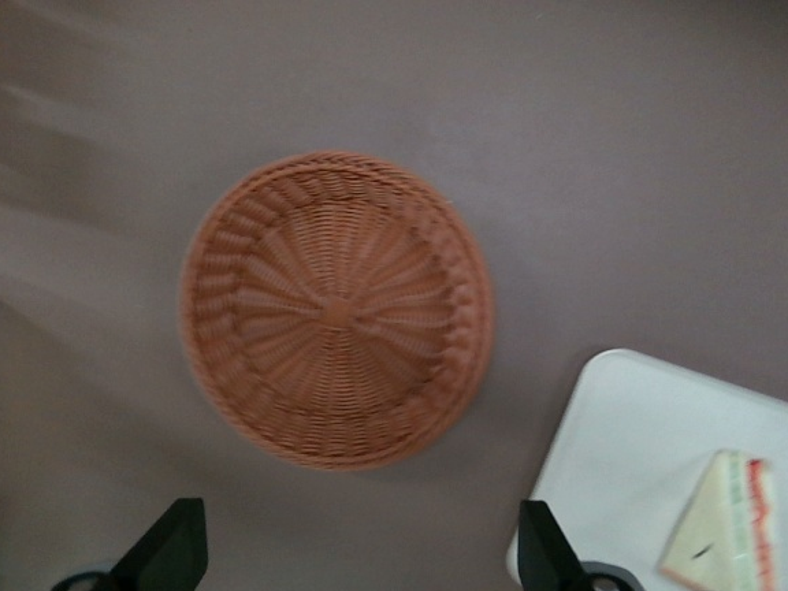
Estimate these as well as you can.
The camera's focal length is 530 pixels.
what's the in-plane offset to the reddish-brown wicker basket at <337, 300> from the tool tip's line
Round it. left: 5 centimetres / up: 3 centimetres
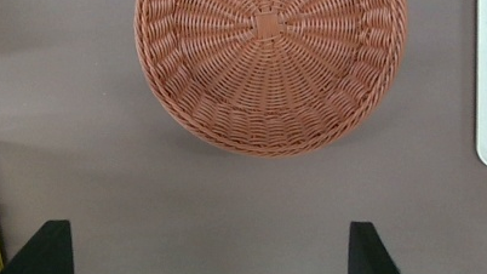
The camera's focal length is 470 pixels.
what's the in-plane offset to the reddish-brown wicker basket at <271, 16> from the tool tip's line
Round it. right: 4 centimetres / up: 6 centimetres
